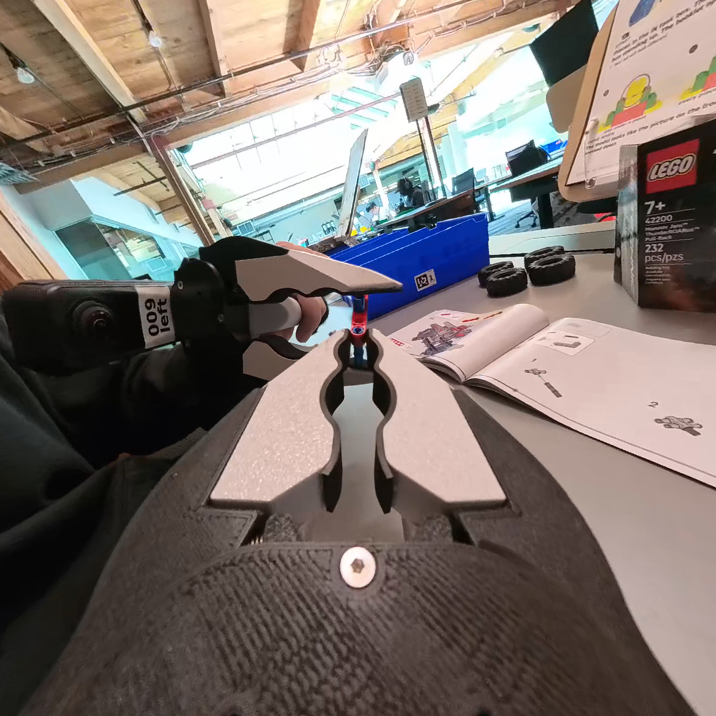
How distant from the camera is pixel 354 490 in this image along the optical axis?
220 mm

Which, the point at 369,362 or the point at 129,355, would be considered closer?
the point at 369,362

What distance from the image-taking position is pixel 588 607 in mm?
49

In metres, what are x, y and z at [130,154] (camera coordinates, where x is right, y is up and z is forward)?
(-3.209, 2.872, 4.241)

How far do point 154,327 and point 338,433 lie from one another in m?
0.176

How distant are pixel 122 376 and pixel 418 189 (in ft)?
15.643

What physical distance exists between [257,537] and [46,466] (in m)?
0.257

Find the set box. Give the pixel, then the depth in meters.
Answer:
(666, 228), 0.245 meters

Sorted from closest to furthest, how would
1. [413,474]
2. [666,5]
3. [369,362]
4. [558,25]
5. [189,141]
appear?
[413,474]
[369,362]
[666,5]
[558,25]
[189,141]

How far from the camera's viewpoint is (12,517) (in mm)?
184

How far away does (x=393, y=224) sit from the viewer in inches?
153.95

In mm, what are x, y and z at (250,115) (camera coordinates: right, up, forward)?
(-1616, 3637, 4511)

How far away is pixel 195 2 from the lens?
10.094ft

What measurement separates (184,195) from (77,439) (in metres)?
5.453

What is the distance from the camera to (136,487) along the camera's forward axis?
235 millimetres

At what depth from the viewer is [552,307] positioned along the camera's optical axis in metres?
0.357

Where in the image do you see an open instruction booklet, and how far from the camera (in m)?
[581,371], 0.234 m

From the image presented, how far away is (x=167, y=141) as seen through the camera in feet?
14.150

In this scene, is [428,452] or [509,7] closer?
[428,452]
